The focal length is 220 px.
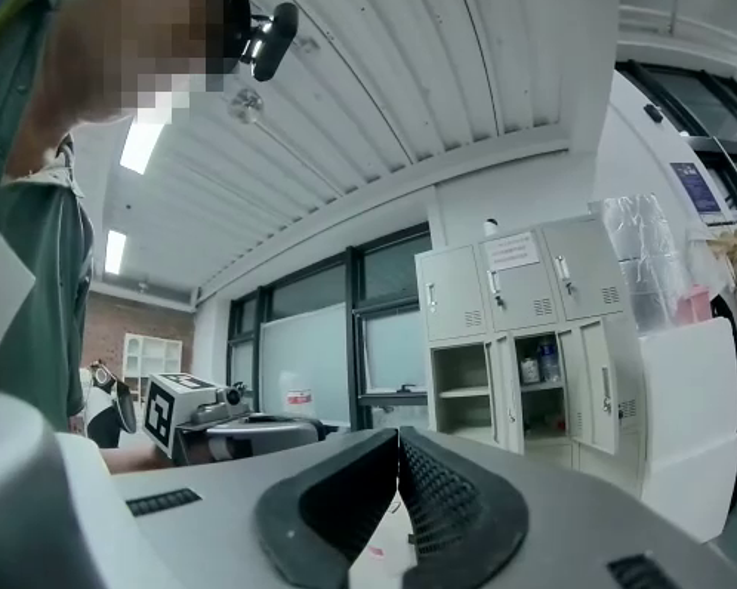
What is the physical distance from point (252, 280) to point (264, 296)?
0.946ft

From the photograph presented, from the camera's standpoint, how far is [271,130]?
1344 mm

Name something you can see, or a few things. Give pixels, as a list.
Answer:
- big windows (311, 352)

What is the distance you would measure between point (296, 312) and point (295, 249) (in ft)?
2.643

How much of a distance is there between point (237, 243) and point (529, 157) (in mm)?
3106

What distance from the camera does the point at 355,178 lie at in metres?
1.862

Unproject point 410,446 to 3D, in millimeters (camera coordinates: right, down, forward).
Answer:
(18, 71, 88)

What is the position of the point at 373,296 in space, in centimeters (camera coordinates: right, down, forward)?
(4.9, 2.1, 219.0)

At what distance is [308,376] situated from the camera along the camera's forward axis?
171.4 centimetres

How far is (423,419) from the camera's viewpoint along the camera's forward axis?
160.2cm

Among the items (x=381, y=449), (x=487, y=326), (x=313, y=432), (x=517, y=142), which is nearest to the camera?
(x=381, y=449)

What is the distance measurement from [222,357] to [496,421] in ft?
12.519

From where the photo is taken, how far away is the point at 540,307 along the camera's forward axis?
71.3 cm

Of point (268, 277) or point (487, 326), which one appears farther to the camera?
point (268, 277)

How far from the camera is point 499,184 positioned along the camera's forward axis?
1.370 m

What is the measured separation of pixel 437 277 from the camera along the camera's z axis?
0.996 m

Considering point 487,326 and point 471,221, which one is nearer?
point 487,326

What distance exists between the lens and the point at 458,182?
61.35 inches
